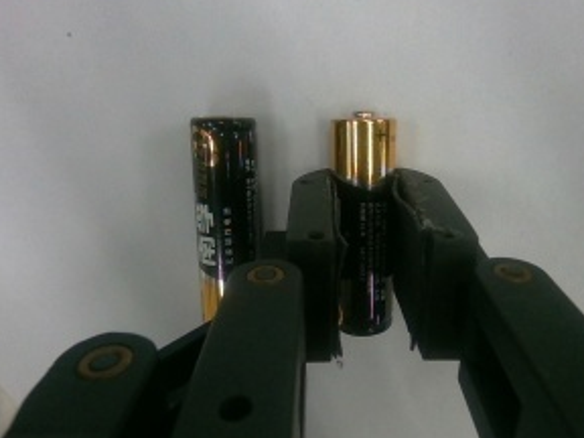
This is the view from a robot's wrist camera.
the point at [477, 92] depth estimate (inches) ... 3.8
the point at [268, 80] camera distance (inches) ... 4.0
the point at [250, 280] distance to camera (inches) ... 2.7
